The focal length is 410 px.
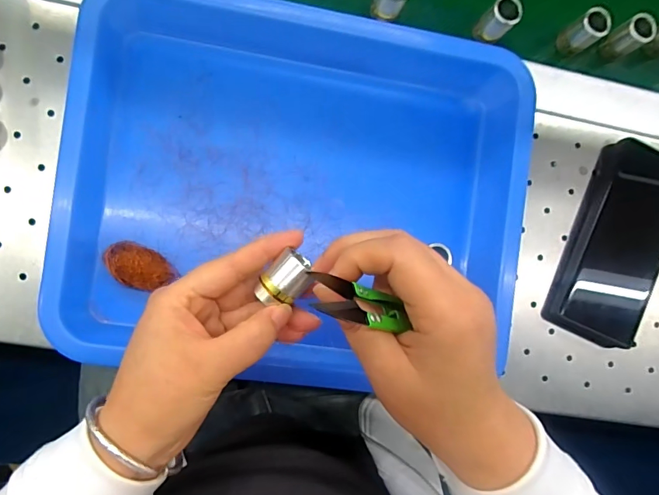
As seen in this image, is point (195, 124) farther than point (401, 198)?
No

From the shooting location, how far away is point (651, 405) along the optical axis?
0.38m

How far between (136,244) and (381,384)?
19.5cm

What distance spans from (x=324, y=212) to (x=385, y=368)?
0.516ft

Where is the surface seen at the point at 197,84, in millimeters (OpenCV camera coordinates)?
(-99, -118, 301)

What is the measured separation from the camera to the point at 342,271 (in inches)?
7.38

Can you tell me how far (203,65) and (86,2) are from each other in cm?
8.1

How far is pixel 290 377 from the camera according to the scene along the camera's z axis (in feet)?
0.89

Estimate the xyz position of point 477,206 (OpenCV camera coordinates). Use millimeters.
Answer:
(112, -30, 344)

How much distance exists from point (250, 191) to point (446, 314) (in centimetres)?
18.3

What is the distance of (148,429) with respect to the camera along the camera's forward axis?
6.91 inches

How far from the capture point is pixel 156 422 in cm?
17.6

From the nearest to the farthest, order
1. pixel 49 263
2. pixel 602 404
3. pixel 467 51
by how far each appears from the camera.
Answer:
1. pixel 49 263
2. pixel 467 51
3. pixel 602 404

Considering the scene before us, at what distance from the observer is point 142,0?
279 mm

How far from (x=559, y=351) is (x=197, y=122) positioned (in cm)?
34.5

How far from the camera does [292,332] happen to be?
223mm

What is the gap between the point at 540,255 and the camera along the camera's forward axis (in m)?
0.37

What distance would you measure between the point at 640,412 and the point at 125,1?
51.5cm

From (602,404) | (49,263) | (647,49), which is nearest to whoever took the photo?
(49,263)

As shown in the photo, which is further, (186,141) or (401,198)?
(401,198)

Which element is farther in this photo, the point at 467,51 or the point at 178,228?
the point at 467,51

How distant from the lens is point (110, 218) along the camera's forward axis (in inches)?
10.83

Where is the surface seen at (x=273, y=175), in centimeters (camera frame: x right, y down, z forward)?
(-4.5, -5.3, 31.0)
